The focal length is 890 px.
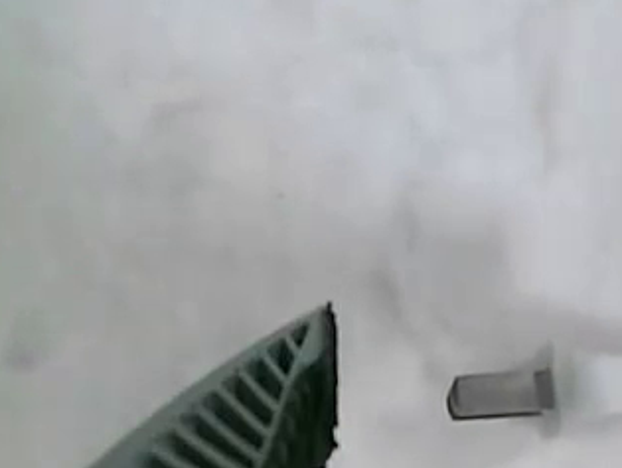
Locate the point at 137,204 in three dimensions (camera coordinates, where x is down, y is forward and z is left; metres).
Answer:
(-0.006, 0.169, 0.032)

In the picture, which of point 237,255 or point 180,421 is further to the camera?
point 237,255

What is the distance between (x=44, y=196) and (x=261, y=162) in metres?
0.042

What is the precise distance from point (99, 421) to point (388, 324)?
55 millimetres

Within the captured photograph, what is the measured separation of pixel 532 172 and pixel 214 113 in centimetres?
6.0

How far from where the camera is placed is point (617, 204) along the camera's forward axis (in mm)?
153

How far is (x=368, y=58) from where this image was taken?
0.162 meters

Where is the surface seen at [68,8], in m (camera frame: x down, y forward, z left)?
(-0.043, 0.173, 0.046)

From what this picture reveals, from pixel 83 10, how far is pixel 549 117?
9.0 centimetres

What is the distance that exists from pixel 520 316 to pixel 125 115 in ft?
0.268

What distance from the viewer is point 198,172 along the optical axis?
16.7cm

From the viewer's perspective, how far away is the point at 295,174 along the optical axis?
0.537 feet

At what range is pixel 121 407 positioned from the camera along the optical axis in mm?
168

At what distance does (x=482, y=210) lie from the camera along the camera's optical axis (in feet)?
0.515

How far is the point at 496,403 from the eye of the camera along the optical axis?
155mm

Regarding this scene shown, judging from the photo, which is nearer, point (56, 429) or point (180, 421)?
point (180, 421)

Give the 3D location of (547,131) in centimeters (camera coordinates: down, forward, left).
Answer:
(-1.8, 15.6, -4.2)

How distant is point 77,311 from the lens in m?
0.170

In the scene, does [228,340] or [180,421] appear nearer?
[180,421]

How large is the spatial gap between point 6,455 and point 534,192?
107 millimetres

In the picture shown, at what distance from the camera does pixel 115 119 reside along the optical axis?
6.71 inches
